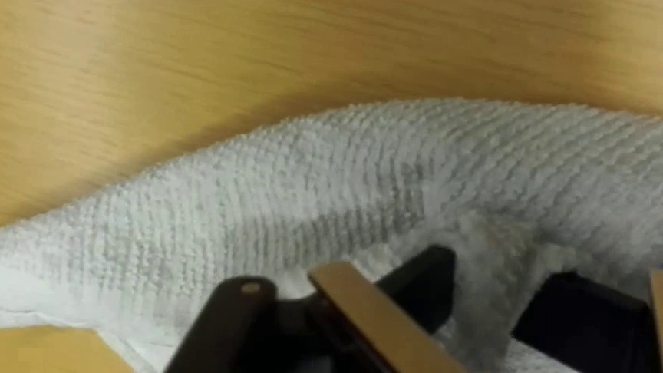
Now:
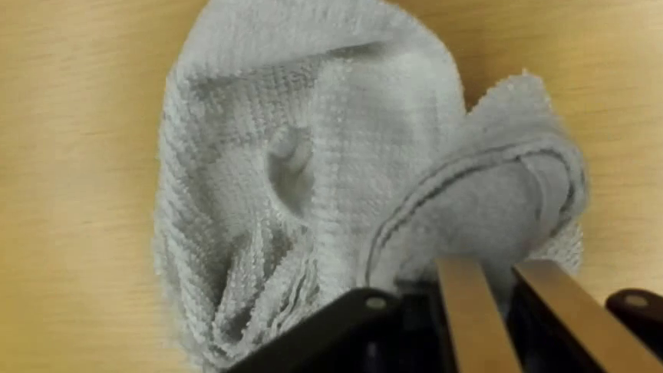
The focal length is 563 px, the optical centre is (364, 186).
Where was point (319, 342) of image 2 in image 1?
on the gripper
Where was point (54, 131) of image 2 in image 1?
out of view
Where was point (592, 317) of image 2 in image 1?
on the gripper
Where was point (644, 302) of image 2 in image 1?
on the gripper
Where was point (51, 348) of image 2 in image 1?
out of view
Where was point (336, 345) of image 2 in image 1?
on the gripper
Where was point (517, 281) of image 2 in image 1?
on the gripper
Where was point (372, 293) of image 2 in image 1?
on the gripper
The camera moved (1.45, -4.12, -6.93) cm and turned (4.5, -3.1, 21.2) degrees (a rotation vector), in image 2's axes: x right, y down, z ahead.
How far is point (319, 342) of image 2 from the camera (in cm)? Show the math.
Match in image 1: it moves with the camera, so can't triangulate
Estimated depth ≈ 10.3 cm
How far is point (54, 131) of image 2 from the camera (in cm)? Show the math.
Match in image 1: out of view, so can't triangulate
Estimated depth ≈ 29.4 cm
